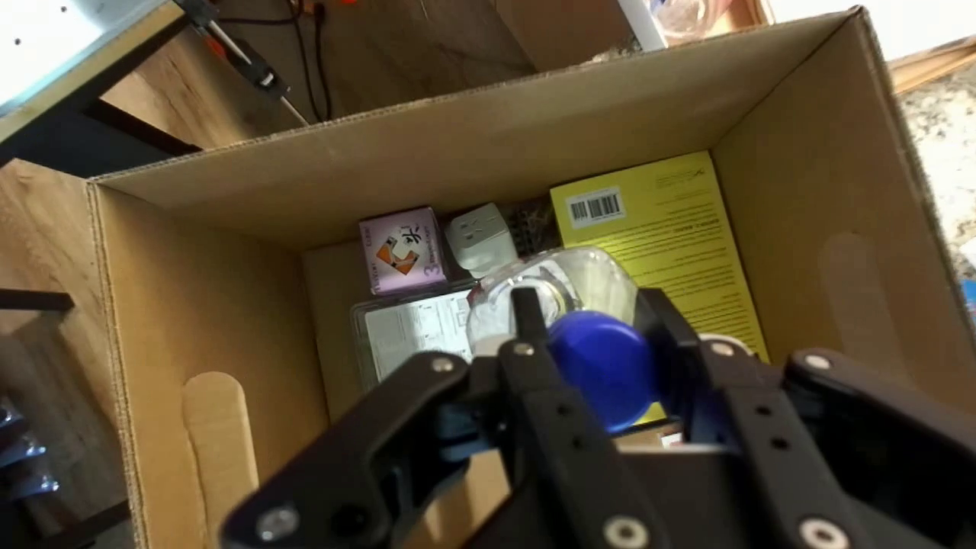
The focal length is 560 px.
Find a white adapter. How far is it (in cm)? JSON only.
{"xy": [479, 238], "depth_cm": 46.4}
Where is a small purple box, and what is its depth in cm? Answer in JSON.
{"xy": [404, 252], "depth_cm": 45.7}
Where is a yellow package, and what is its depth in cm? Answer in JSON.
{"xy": [662, 220], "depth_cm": 47.2}
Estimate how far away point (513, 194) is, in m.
0.486
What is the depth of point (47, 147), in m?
0.522
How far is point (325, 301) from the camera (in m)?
0.515
